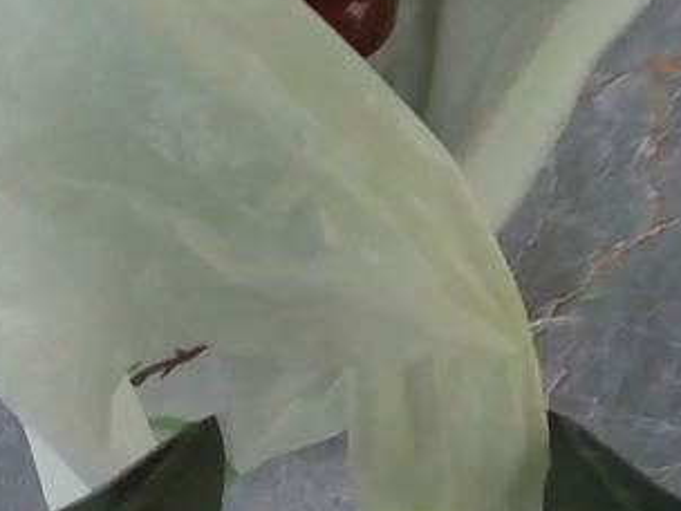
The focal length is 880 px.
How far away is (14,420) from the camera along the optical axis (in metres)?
0.280

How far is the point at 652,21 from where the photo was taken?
0.199 m

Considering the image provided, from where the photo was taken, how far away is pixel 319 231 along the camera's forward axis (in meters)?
0.133

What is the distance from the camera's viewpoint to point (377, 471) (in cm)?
14.0

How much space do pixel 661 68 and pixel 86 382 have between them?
142 millimetres

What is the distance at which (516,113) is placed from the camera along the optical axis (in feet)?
0.687

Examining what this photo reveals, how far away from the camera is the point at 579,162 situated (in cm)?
21.0

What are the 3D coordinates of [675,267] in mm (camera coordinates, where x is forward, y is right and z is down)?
(206, 80, 3)

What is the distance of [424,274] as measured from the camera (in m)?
0.133

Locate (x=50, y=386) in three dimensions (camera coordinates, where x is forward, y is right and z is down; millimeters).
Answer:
(173, -56, 26)

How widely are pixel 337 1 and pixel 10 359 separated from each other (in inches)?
3.75

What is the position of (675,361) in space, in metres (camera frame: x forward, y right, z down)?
(0.209, 0.082, 0.026)

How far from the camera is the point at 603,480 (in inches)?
4.17

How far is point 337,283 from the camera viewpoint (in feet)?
0.448

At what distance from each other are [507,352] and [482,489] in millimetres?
23
